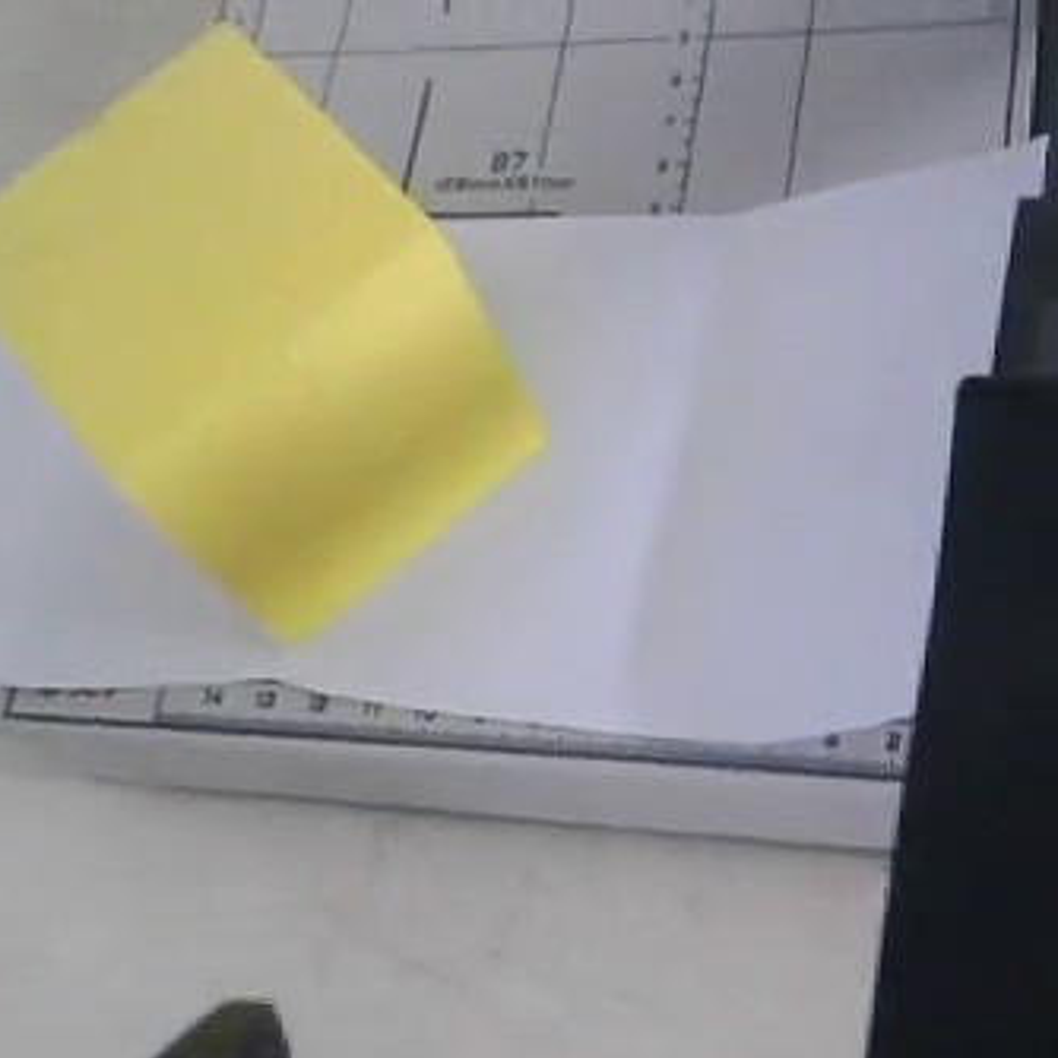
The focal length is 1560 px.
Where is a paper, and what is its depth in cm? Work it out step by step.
Location: (248, 324)
Opposite edges: (99, 464), (412, 207)
Span in pixels = √((412 - 99)² + (464 - 207)²) = 405 px
Real span ≈ 5.9 cm
Depth = focal length · real span / span in pixels = 1560 · 5.9 / 405 = 22.7 cm
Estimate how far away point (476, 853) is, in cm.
29.7
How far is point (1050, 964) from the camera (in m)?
0.129
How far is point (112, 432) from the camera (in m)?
0.227
